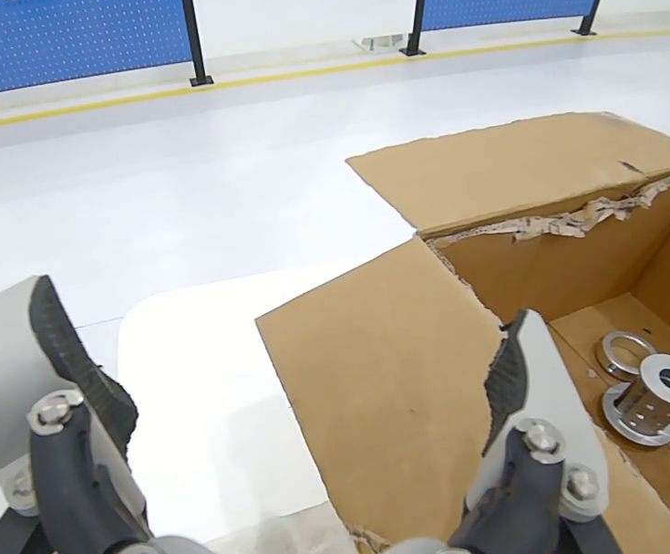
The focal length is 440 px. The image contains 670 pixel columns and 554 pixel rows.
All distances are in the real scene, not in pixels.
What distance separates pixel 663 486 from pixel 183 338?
0.429m

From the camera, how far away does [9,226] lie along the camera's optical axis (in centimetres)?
159.9

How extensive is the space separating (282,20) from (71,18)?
1197mm

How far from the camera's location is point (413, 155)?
36.8cm

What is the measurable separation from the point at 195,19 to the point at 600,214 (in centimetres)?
276.9

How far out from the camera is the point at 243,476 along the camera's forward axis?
343 millimetres

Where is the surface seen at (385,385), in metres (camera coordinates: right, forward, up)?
(0.026, 0.228, -0.056)

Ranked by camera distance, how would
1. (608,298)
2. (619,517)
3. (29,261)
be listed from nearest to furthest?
(619,517)
(608,298)
(29,261)

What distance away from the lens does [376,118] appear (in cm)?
233.3

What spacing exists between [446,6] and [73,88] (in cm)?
246.3

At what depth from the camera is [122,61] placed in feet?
8.146

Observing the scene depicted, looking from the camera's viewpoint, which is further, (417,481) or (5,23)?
(5,23)

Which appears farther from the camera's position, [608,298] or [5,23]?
[5,23]

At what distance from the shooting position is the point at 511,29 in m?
3.349

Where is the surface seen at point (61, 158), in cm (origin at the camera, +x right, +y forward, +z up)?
(-131.3, 198.6, 57.5)

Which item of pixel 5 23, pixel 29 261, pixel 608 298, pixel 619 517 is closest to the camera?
pixel 619 517

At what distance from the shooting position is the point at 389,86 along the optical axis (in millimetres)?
2664

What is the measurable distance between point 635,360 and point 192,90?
2715 mm

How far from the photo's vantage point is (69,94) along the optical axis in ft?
8.191

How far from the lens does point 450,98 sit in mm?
2553

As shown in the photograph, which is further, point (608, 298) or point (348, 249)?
point (348, 249)

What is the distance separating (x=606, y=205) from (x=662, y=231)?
131mm

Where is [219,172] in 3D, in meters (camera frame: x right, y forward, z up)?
(-0.506, 1.899, 0.456)
